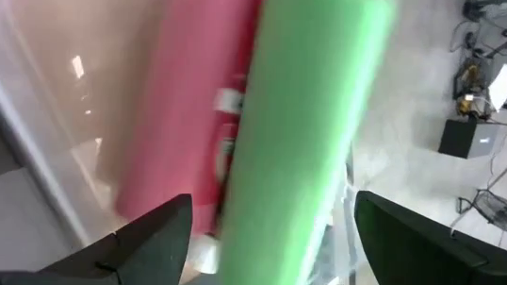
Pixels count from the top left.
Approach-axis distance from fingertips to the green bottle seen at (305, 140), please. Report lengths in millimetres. 23 millimetres or so.
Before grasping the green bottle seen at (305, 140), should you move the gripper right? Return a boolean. True
